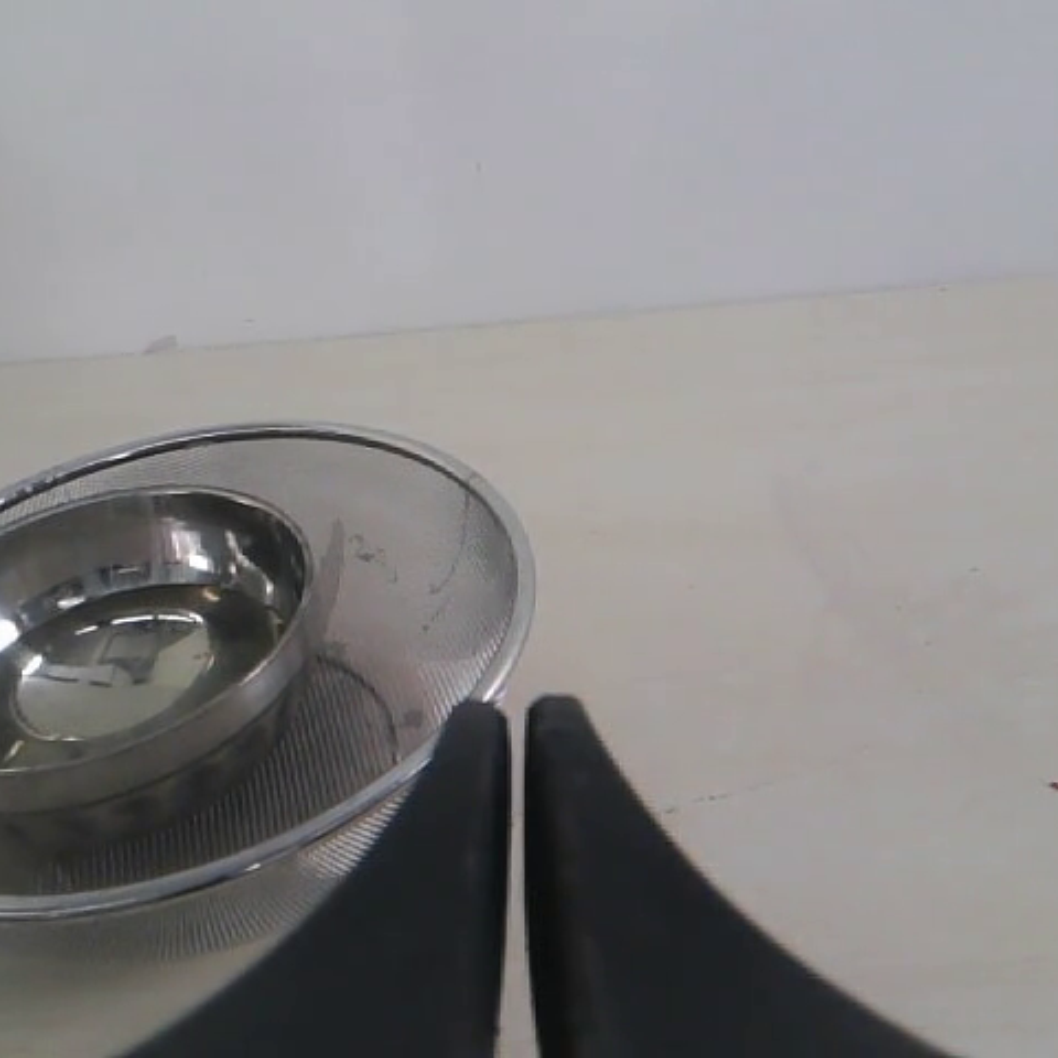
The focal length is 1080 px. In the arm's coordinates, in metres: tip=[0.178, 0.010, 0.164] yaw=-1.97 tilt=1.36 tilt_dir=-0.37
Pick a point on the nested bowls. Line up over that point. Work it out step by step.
Nested bowls: pixel (87, 640)
Where the gripper would land: below the picture
Offset right in the picture ≈ -0.164 m
Offset up in the picture ≈ 0.209 m
Picture right, in the arm's axes = (cos(yaw), sin(yaw)) = (cos(-1.97), sin(-1.97)) = (-0.389, -0.921)
Picture up, in the arm's axes = (-sin(yaw), cos(yaw)) = (0.921, -0.389)
Move = offset right * picture right + offset up * picture up = -0.164 * (-0.389, -0.921) + 0.209 * (0.921, -0.389) = (0.256, 0.070) m
New position = tip + move = (0.178, 0.010) + (0.256, 0.070) = (0.434, 0.080) m
Distance to move = sqrt(0.256^2 + 0.070^2) = 0.265 m
Lined up already (within 0.02 m)? 0.265 >= 0.02, so no
